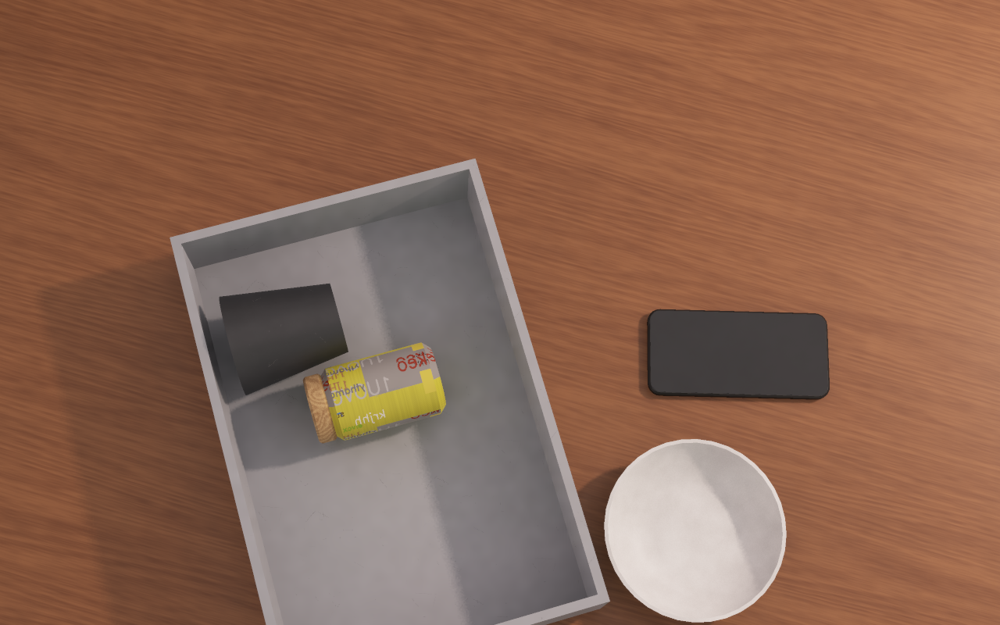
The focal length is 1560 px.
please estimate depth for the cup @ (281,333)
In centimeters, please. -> 125
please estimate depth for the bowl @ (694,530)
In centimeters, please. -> 130
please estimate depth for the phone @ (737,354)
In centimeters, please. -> 133
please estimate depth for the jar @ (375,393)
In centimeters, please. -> 126
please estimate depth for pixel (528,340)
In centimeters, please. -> 126
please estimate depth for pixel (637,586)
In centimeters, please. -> 127
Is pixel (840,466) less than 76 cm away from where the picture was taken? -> No.
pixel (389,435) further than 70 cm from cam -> Yes.
